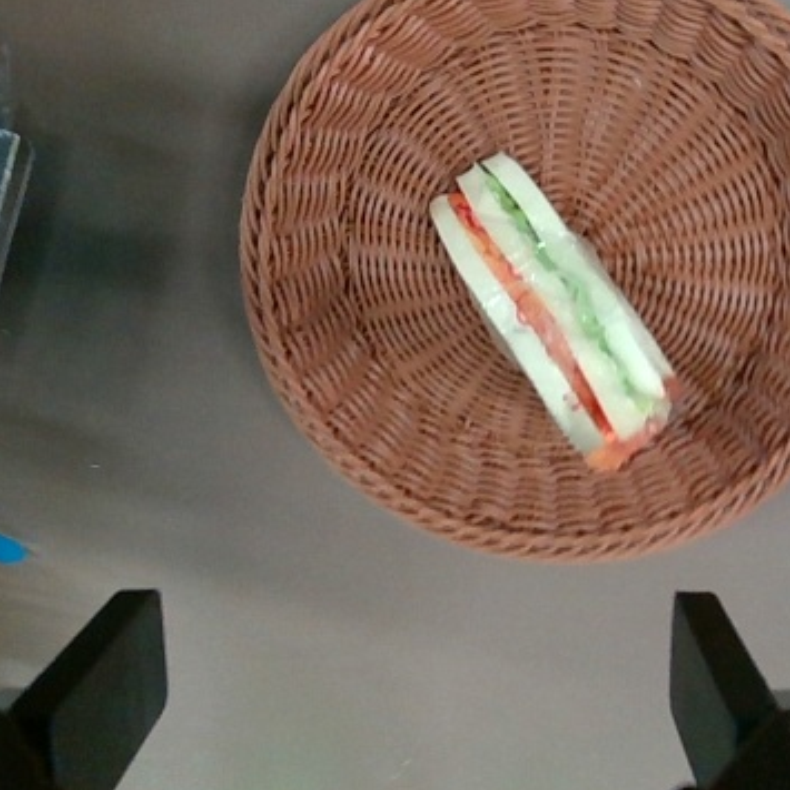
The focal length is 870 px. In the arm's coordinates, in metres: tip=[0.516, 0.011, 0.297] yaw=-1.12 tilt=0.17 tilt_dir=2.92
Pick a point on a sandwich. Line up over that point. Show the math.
Sandwich: at (539, 283)
Spot straight below the gripper: (510, 304)
Offset right in the image: about 0.012 m
Offset up in the image: about 0.009 m
Image right, in the arm's axes = (cos(yaw), sin(yaw)) = (cos(-1.12), sin(-1.12)) = (0.436, -0.900)
Image up, in the arm's axes = (-sin(yaw), cos(yaw)) = (0.900, 0.436)
Move = offset right * image right + offset up * image up = 0.012 * (0.436, -0.900) + 0.009 * (0.900, 0.436) = (0.013, -0.007) m
Target = tip + move = (0.516, 0.011) + (0.013, -0.007) = (0.529, 0.004) m
Distance to move = sqrt(0.013^2 + (-0.007)^2) = 0.015 m
Lined up already (within 0.02 m)? 0.015 < 0.02, so yes
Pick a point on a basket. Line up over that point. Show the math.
Basket: at (697, 136)
Spot straight below the gripper: (510, 304)
Offset right in the image: about 0.082 m
Offset up in the image: about 0.064 m
Image right, in the arm's axes = (cos(yaw), sin(yaw)) = (cos(-1.12), sin(-1.12)) = (0.436, -0.900)
Image up, in the arm's axes = (-sin(yaw), cos(yaw)) = (0.900, 0.436)
Move = offset right * image right + offset up * image up = 0.082 * (0.436, -0.900) + 0.064 * (0.900, 0.436) = (0.093, -0.046) m
Target = tip + move = (0.516, 0.011) + (0.093, -0.046) = (0.609, -0.035) m
Distance to move = sqrt(0.093^2 + (-0.046)^2) = 0.104 m
Lined up already (within 0.02 m)? 0.104 >= 0.02, so no
